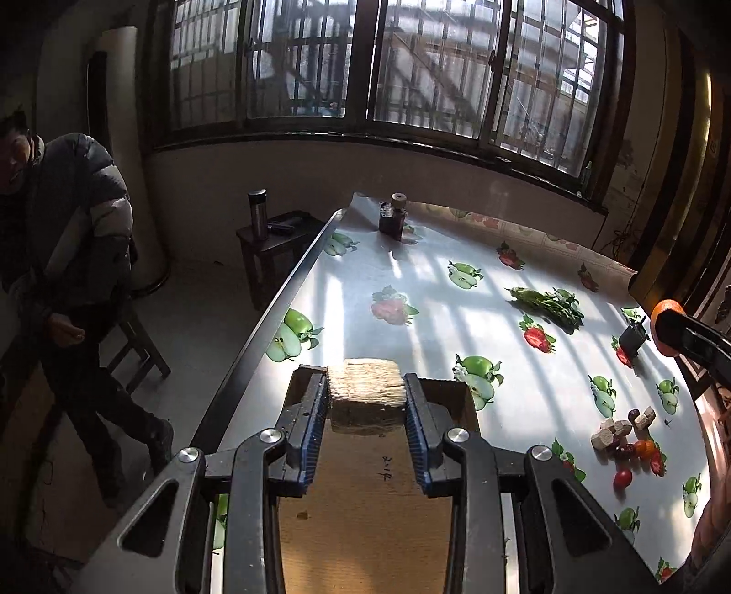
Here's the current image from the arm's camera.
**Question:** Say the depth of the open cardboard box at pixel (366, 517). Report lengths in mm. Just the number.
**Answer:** 217

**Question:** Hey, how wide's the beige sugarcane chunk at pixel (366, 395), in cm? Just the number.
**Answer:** 2.8

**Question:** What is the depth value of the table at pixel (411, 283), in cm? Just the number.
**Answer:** 49.9

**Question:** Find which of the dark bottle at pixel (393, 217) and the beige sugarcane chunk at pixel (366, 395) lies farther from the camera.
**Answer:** dark bottle

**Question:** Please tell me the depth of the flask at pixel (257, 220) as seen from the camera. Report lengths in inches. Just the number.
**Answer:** 40.2

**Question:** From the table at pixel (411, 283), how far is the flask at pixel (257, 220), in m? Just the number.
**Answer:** 0.791

